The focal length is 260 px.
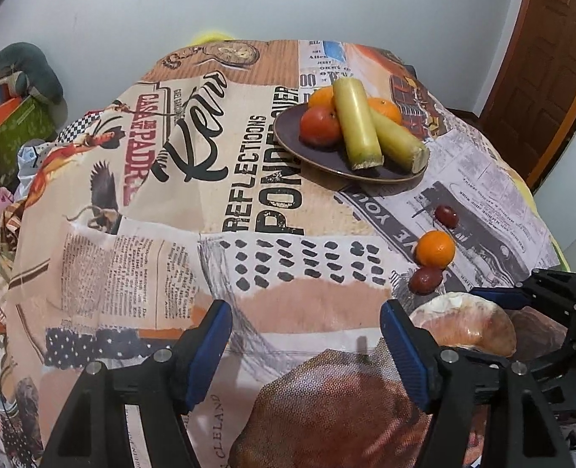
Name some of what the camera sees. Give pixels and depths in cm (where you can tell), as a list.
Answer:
- printed newspaper-pattern cloth (180,217): 22.2 cm
- large peeled pomelo wedge (462,324): 14.6 cm
- wooden door (547,75)
- dark plate (306,157): 25.7 cm
- tomato (320,126): 26.5 cm

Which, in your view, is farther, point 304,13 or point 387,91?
point 304,13

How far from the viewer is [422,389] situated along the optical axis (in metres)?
0.060

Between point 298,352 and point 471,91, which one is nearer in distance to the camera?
point 298,352

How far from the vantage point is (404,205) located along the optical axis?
24.5cm

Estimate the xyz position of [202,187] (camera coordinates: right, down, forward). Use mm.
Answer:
(-87, -47, 251)

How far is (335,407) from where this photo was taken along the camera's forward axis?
122 mm

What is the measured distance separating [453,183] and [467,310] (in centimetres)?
20.1

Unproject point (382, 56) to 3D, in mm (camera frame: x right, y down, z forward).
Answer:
(231, -456, 516)

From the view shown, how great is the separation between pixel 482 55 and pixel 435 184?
2095 millimetres

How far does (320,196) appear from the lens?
24.9 centimetres

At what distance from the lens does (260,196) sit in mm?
245

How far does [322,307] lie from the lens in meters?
0.174

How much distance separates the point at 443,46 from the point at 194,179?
1906 mm

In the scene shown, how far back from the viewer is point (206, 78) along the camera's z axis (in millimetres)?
367

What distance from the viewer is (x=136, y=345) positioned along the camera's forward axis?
14.9 cm

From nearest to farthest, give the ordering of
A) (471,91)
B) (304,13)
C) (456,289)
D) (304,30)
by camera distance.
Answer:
(456,289)
(304,13)
(304,30)
(471,91)

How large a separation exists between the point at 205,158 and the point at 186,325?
19.1 cm
